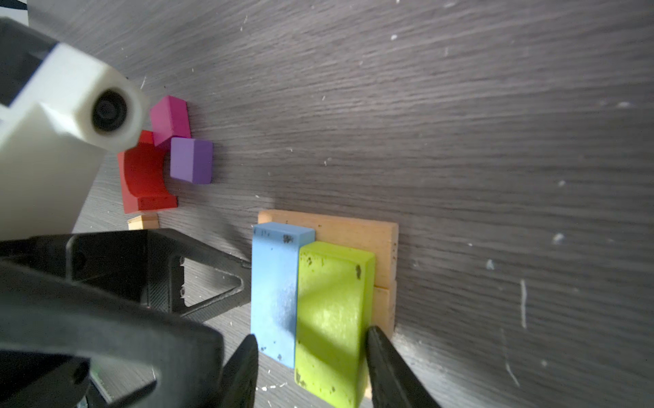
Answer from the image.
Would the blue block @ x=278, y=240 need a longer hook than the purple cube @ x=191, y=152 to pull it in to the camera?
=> no
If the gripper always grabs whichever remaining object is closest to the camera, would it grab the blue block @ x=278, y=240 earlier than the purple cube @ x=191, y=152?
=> yes
